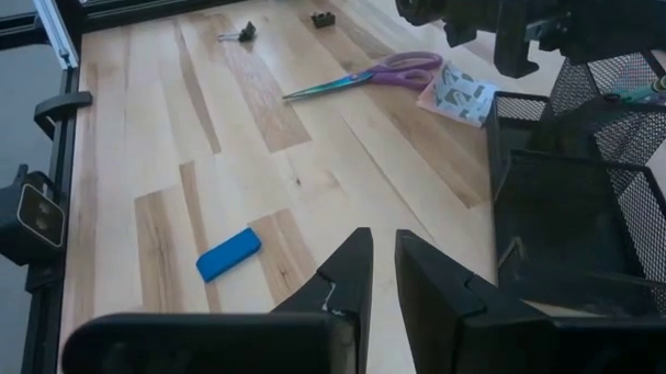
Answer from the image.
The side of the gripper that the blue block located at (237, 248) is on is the left.
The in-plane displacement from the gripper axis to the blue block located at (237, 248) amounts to 0.10 m left and 0.09 m down.
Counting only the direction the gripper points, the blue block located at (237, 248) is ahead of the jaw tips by 0.15 m.
